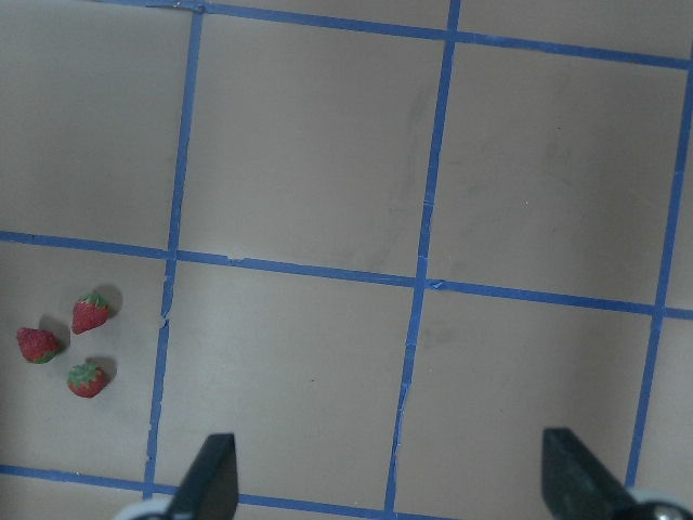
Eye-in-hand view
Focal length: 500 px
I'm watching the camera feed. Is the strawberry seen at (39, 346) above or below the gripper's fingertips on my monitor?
above

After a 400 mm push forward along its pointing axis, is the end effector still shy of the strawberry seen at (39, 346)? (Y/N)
N

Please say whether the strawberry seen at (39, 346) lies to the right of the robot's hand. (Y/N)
N

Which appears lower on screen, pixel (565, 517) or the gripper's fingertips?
pixel (565, 517)

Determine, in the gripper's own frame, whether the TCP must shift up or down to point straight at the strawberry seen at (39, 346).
down

